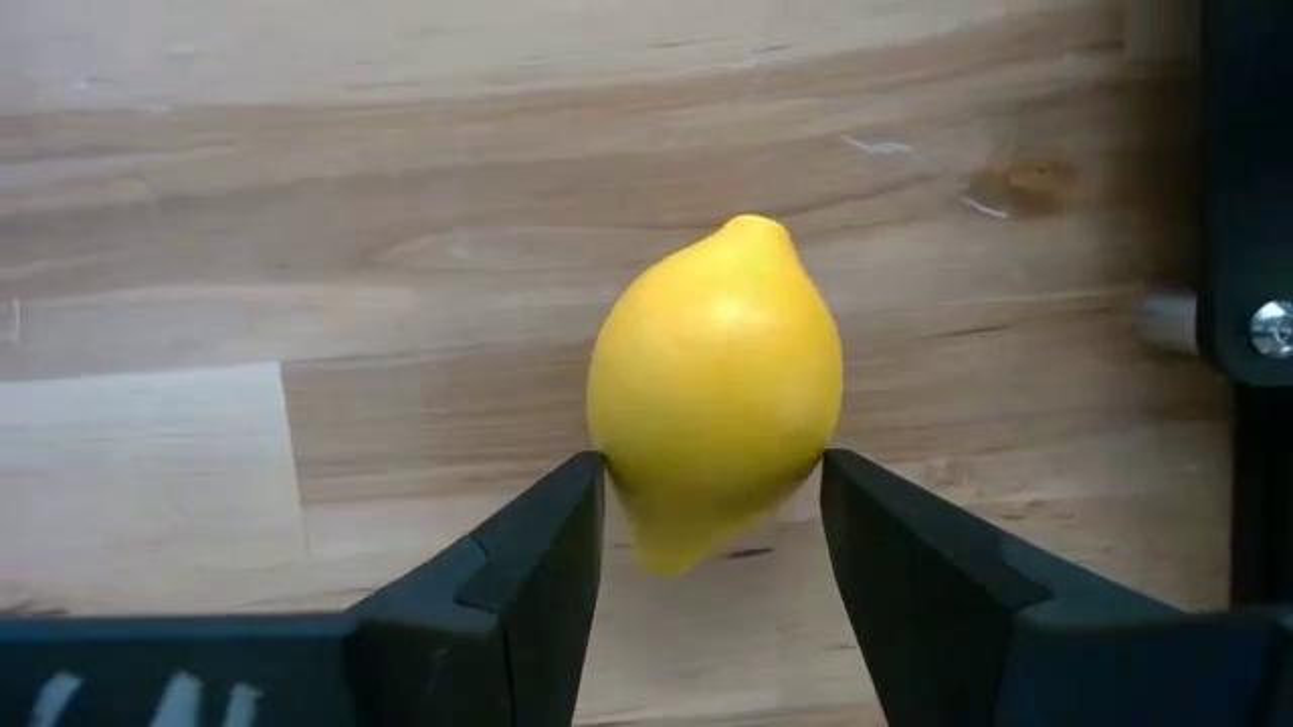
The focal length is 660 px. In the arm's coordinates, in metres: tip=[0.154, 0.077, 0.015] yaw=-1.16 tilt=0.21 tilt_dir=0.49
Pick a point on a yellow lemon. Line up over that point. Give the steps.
Yellow lemon: at (712, 384)
Spot straight below the gripper: (720, 478)
Gap right in the picture ≈ -0.002 m
Gap up in the picture ≈ 0.017 m
Picture right, in the arm's axes = (cos(yaw), sin(yaw)) = (cos(-1.16), sin(-1.16)) = (0.399, -0.917)
Picture up, in the arm's axes = (-sin(yaw), cos(yaw)) = (0.917, 0.399)
Move = gap right · picture right + gap up · picture up = -0.002 · (0.399, -0.917) + 0.017 · (0.917, 0.399) = (0.015, 0.009) m
Target = tip + move = (0.154, 0.077) + (0.015, 0.009) = (0.169, 0.086) m
Length of the move = √(0.015² + 0.009²) = 0.017 m
Lined up before the move (within 0.02 m)? 0.017 < 0.02, so yes
